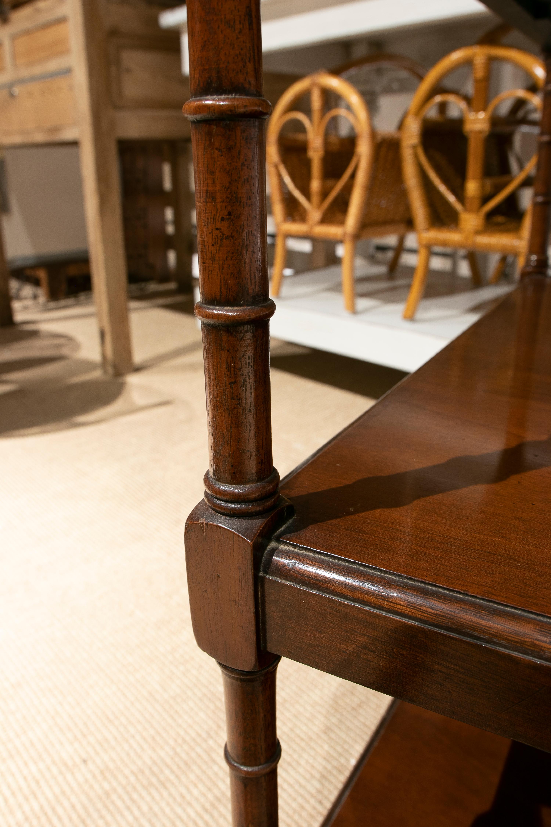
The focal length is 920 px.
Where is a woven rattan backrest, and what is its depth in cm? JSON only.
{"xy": [319, 150], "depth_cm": 317.5}
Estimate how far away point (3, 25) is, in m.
3.77
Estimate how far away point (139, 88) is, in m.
3.51
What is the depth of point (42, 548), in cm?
243.0
